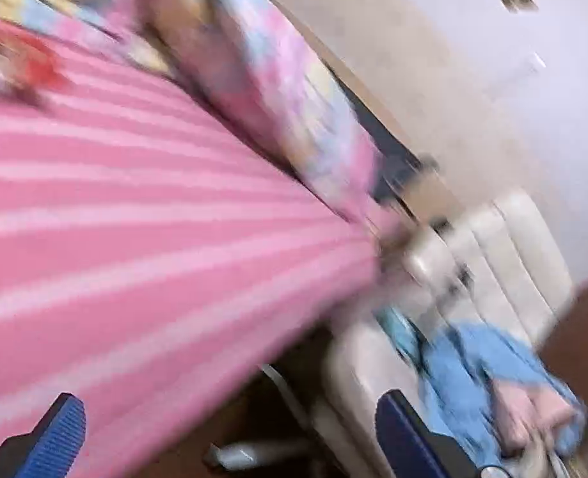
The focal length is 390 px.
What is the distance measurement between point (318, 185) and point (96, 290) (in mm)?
809

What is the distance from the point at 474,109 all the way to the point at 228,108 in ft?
3.990

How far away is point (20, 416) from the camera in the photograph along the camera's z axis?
0.178 metres

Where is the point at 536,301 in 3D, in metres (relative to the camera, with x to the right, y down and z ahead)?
(0.798, 0.168, 1.096)

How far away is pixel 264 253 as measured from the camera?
576mm

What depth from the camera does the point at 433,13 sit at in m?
1.543

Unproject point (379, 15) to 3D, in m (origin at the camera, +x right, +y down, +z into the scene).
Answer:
(0.437, -1.061, 1.624)

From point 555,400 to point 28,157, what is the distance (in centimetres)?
112.6

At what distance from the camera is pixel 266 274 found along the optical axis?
0.538 m

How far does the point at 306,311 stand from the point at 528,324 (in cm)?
86.9

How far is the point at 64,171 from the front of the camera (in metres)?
0.329

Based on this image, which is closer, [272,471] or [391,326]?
[391,326]

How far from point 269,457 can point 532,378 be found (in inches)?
27.72

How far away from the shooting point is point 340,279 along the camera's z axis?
2.726 ft

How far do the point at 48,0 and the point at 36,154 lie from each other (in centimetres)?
35.4

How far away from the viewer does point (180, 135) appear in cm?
61.0

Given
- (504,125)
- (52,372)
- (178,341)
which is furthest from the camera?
(504,125)

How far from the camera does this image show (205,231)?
47.3 centimetres

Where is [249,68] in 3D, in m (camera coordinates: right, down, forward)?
(-0.076, -0.342, 0.735)

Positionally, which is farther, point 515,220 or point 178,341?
point 515,220

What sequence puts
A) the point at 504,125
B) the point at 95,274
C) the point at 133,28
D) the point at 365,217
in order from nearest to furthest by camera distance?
1. the point at 95,274
2. the point at 133,28
3. the point at 365,217
4. the point at 504,125

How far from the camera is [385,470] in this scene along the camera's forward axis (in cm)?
60.6

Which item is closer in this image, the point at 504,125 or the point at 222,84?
the point at 222,84
